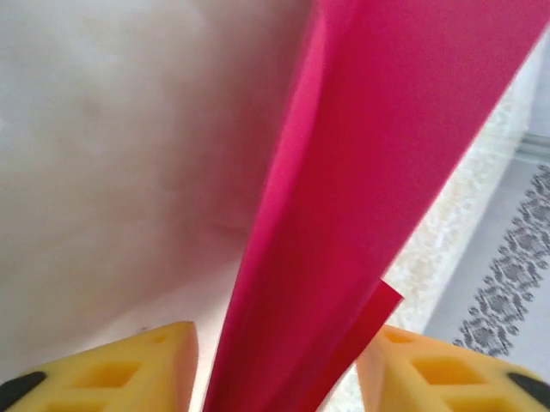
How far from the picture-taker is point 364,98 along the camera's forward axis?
8.3cm

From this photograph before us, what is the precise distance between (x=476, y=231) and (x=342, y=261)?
25.85 inches

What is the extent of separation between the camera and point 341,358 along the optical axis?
80mm

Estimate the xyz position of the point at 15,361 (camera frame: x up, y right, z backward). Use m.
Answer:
(-0.038, -0.064, -0.083)

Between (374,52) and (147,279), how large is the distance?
0.090m

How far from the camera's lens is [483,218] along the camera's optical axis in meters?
0.636

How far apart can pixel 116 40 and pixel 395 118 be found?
65mm

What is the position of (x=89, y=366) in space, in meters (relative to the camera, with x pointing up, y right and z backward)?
(-0.032, -0.038, -0.068)

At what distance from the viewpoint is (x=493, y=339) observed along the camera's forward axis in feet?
1.770

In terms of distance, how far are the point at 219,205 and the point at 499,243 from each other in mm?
654

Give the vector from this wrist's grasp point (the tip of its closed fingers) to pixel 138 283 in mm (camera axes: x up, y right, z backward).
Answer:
(13, -42, -8)

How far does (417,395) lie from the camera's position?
5.6 cm

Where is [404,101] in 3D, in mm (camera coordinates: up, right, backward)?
(25, 30, -78)

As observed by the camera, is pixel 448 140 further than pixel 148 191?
No

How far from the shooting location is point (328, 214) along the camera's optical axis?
0.084 meters

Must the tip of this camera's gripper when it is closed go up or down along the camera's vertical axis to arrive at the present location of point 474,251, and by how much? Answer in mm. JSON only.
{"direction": "down", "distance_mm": 42}

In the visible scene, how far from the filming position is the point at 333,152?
85mm

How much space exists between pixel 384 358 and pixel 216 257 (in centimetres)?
6.9

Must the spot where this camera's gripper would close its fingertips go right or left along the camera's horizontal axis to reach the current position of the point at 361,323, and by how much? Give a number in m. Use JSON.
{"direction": "right", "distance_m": 0.020}

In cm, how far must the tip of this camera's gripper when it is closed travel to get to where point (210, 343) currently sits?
5.6

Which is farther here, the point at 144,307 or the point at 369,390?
the point at 144,307

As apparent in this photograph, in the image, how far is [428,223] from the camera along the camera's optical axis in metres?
0.327

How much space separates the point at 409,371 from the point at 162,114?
0.267 ft

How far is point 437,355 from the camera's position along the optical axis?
0.070 meters

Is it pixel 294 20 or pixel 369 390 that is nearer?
pixel 369 390
